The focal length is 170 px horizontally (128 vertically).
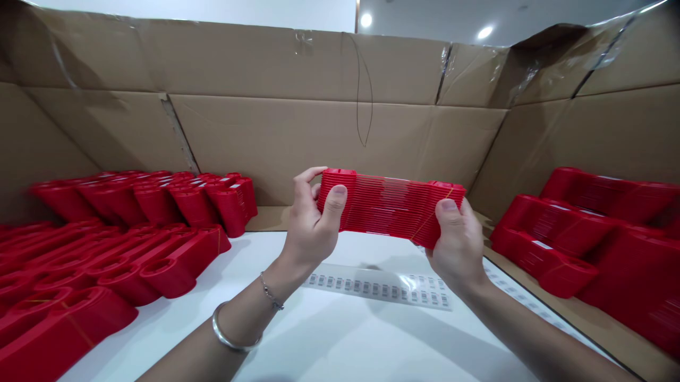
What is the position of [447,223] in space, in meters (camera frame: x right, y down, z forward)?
(0.092, 0.042, 0.155)

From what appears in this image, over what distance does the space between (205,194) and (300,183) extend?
36.2cm

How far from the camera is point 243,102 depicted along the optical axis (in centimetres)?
45.1

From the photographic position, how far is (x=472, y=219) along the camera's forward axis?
174 mm

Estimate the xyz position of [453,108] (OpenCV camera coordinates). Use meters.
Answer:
(0.320, -0.318, 0.510)

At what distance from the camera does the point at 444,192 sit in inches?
6.72

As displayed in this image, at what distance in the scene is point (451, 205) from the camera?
0.158m

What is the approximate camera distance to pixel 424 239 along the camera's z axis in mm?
183

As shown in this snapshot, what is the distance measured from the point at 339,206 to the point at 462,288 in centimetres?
15.4

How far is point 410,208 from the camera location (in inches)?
7.06

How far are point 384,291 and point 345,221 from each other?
0.736 feet

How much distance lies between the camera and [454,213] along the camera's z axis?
15.5 centimetres

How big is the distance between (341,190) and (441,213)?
96 millimetres

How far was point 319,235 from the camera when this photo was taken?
154 mm

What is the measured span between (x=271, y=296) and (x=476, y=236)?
0.200 metres

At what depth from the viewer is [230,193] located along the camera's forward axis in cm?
39.3

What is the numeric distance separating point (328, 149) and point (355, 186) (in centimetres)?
37.3

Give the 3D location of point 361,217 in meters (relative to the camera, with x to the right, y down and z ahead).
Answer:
(0.017, 0.041, 0.185)
